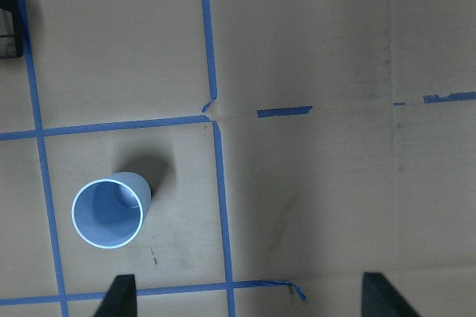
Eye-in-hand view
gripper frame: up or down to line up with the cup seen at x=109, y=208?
down
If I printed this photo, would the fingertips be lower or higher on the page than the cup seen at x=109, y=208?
lower
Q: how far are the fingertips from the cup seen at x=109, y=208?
37.0 centimetres
